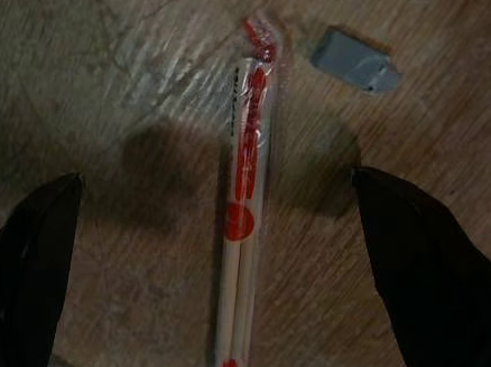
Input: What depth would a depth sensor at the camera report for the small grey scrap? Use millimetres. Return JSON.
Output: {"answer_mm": 102}
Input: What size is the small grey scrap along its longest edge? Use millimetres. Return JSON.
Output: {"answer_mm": 19}
